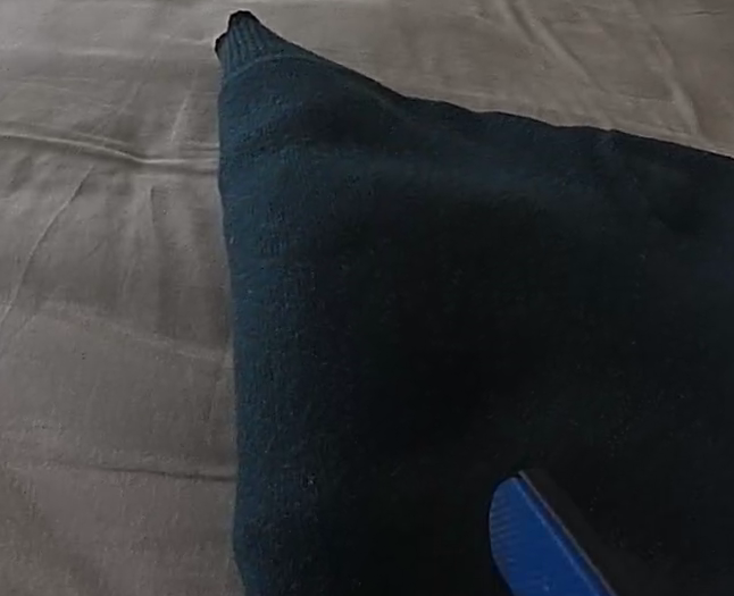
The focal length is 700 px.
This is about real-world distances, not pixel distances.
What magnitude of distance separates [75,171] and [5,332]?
0.082 m

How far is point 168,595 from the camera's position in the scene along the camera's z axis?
180mm

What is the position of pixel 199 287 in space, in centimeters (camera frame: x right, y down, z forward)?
(-6.0, -0.4, 24.3)

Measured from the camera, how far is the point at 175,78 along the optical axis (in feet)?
1.030

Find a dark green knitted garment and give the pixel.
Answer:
(485, 370)

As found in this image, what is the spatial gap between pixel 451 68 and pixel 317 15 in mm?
83

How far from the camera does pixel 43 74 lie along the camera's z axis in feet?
1.005

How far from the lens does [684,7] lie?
462 millimetres

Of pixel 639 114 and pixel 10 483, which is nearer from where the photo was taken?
pixel 10 483

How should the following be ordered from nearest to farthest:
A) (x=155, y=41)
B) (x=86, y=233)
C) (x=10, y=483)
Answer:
1. (x=10, y=483)
2. (x=86, y=233)
3. (x=155, y=41)

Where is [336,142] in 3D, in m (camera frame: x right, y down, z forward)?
(-0.009, -0.051, 0.228)

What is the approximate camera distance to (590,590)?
84 mm

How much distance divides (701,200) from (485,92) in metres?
0.123

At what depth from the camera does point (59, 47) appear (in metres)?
0.322

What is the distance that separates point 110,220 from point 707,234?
0.250 m

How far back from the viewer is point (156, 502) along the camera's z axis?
0.196m

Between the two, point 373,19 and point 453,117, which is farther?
point 373,19

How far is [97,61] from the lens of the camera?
31.6 centimetres
